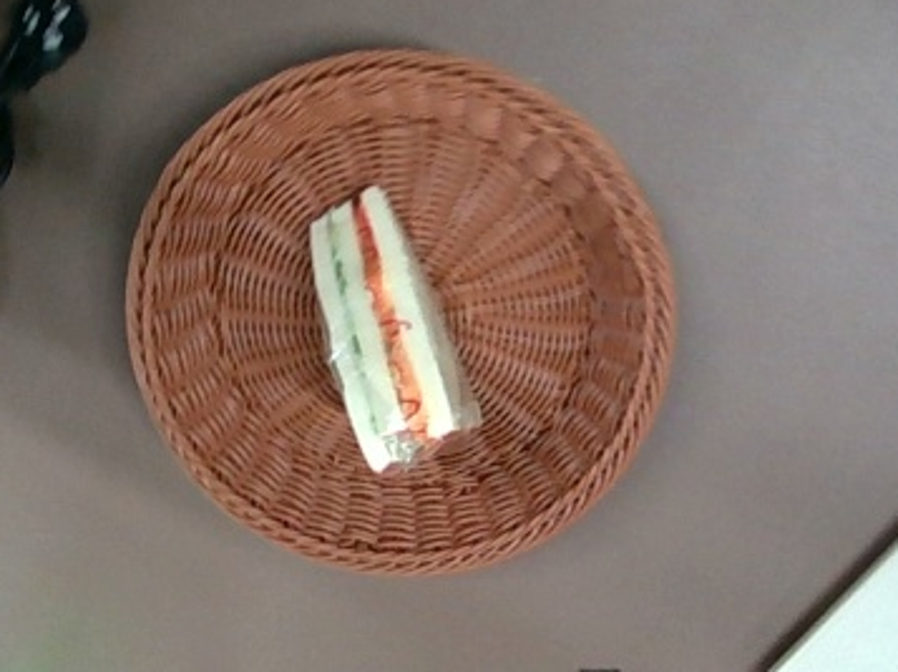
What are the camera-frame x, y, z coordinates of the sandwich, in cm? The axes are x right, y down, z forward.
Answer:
(-1.5, -1.6, 48.8)
